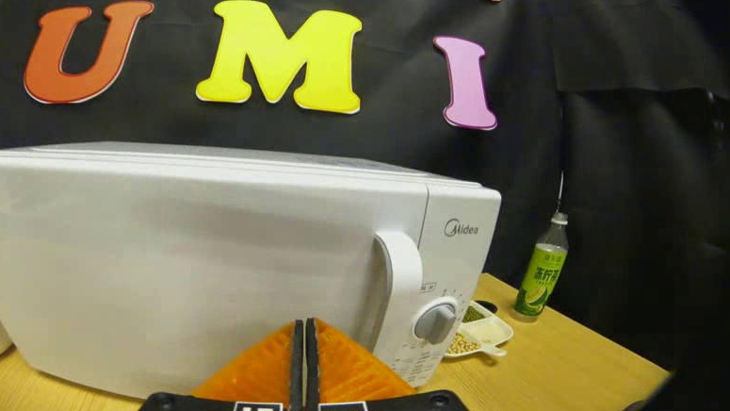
<question>please estimate depth for the microwave near column 199, row 266
Options: 0.279 m | 0.063 m | 0.588 m | 0.133 m</question>
<answer>0.133 m</answer>
<question>Based on this photo, what's the distance between pixel column 544, row 104 and the microwave near column 199, row 266?
Options: 0.514 m | 2.225 m | 1.070 m</question>
<answer>1.070 m</answer>
<question>How much is the distance from pixel column 59, row 249 to pixel column 270, row 342?
Options: 0.568 m | 0.133 m | 1.173 m | 0.275 m</question>
<answer>0.133 m</answer>
<question>how far away is pixel column 321, row 275 from the camera in this shot
Options: 0.163 m | 0.086 m | 0.595 m | 0.312 m</question>
<answer>0.163 m</answer>
<question>i need the depth for pixel column 544, row 104
Options: 0.293 m | 0.829 m | 0.174 m | 0.492 m</question>
<answer>0.829 m</answer>
<question>Which of pixel column 270, row 342 and pixel column 401, row 36 is the camera farther from?
Options: pixel column 270, row 342 | pixel column 401, row 36</question>
<answer>pixel column 401, row 36</answer>
<question>Need the farther of pixel column 59, row 249 and pixel column 404, row 138 from the camera.
Options: pixel column 59, row 249 | pixel column 404, row 138</question>
<answer>pixel column 404, row 138</answer>
<question>Checking: how far is pixel column 85, row 135 from my camera right now?
Options: 0.388 m | 0.195 m | 0.772 m</question>
<answer>0.388 m</answer>
